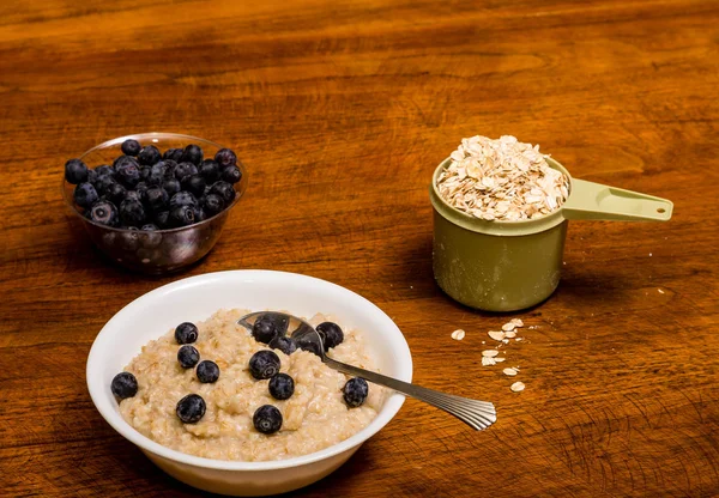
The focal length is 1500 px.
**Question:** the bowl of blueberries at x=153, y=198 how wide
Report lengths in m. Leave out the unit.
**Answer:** 0.104

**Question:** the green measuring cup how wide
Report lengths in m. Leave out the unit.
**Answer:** 0.097

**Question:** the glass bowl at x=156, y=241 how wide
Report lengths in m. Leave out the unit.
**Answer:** 0.093

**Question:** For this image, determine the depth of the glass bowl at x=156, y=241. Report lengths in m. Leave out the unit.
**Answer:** 0.876

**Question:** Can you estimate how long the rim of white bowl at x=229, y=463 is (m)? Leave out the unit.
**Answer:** 0.156

